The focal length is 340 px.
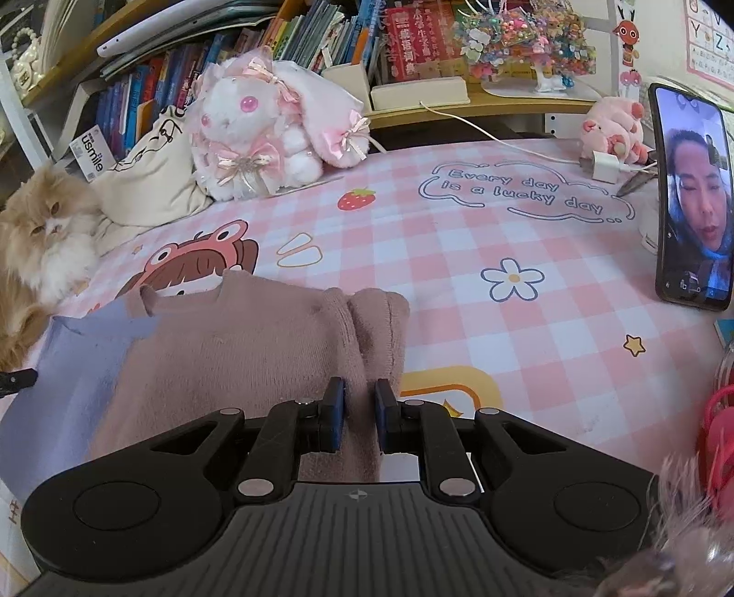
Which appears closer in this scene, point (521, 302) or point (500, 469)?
point (500, 469)

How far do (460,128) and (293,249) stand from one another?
0.28 meters

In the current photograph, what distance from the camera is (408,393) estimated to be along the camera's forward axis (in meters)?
0.18

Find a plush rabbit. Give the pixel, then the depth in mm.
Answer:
(257,133), 320 mm

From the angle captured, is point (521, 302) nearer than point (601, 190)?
Yes

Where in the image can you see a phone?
(693, 198)

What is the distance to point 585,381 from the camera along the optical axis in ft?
0.50

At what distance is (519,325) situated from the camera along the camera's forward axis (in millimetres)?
189

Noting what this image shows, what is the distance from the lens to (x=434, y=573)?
3.7cm

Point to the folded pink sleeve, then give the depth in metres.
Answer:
(372, 331), 0.165 metres

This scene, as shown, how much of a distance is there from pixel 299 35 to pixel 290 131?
0.617 feet

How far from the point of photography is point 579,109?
12.99 inches

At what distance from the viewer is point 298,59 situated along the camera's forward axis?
0.38m

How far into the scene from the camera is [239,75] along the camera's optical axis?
0.924 feet

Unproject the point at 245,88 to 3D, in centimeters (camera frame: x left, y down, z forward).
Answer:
(11.5, -22.6, 28.7)

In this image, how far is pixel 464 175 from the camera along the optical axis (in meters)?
0.32

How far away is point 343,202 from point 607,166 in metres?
0.28

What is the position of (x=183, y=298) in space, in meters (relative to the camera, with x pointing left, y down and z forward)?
(0.149, -0.008, 0.268)

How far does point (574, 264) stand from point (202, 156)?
16.32 inches
